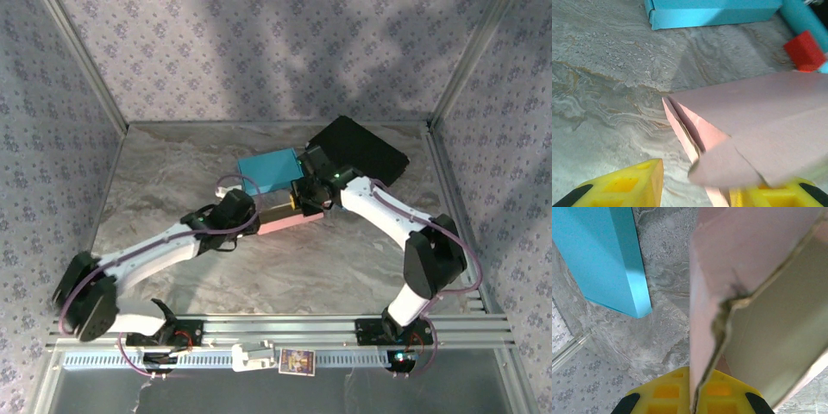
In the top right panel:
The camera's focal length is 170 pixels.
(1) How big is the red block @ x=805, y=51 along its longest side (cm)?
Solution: approximately 6.1 cm
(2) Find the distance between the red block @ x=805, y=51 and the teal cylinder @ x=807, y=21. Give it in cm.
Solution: approximately 5.1 cm
